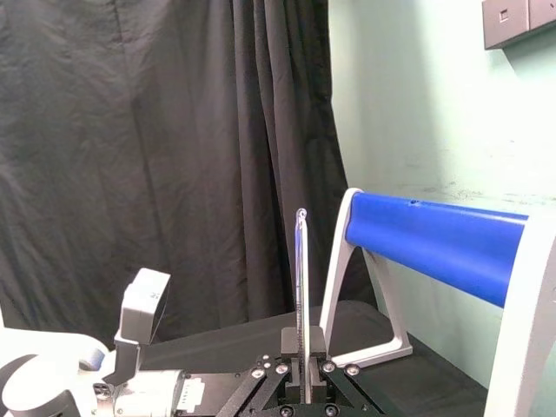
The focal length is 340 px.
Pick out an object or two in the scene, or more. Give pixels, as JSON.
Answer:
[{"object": "thermometer", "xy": [301, 287]}]

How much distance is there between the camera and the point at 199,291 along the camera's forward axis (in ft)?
3.95

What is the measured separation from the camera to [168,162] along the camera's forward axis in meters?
1.16

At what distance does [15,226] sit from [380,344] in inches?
52.76

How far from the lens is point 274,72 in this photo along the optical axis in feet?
2.92

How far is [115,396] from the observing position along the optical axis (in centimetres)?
30.0

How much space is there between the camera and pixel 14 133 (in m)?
1.20

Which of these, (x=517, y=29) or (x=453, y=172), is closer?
(x=517, y=29)

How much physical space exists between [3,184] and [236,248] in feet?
2.96

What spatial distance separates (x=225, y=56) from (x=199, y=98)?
15.8 cm

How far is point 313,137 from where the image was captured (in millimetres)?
961

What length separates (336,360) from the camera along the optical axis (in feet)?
1.72

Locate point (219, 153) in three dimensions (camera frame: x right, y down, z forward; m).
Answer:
(-0.203, -0.198, 1.116)

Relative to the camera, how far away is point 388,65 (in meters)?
0.97

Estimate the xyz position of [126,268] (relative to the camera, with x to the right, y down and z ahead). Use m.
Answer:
(-0.558, 0.198, 1.226)

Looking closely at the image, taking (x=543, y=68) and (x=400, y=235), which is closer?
(x=400, y=235)

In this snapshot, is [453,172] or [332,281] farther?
[453,172]

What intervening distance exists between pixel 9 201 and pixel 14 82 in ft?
1.37
